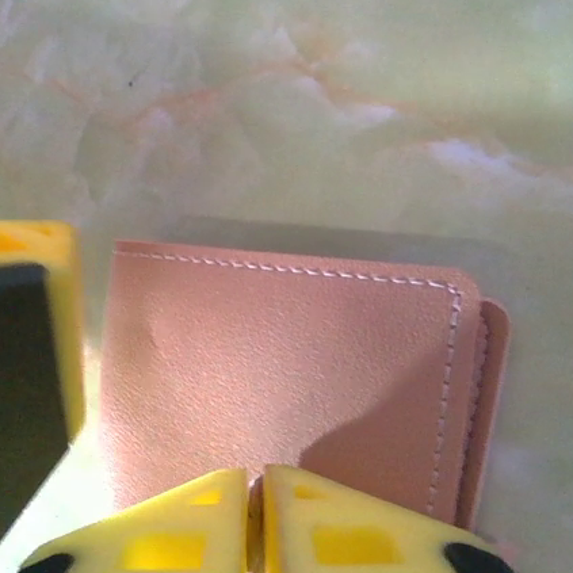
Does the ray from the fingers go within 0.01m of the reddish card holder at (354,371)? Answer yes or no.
No
